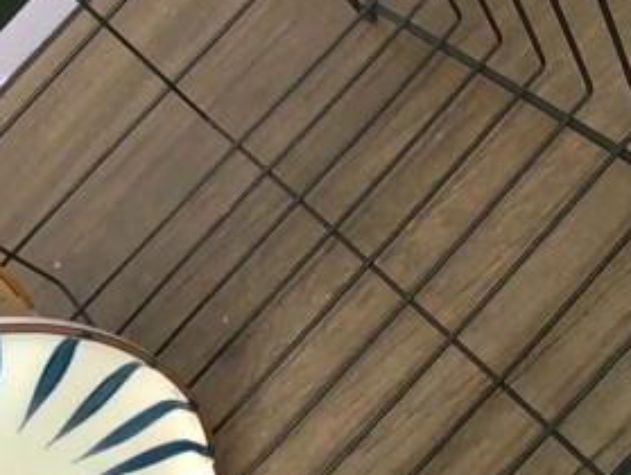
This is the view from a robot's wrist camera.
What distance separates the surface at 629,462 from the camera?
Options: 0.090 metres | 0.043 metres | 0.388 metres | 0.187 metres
0.187 metres
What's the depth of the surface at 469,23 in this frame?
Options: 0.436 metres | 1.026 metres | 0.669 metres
0.436 metres
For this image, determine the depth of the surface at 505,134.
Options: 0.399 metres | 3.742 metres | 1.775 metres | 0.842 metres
0.399 metres
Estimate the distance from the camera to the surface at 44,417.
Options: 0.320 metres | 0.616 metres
0.320 metres
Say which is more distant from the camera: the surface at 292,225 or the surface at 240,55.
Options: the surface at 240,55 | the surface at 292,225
the surface at 240,55
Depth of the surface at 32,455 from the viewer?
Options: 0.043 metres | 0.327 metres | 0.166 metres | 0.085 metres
0.327 metres
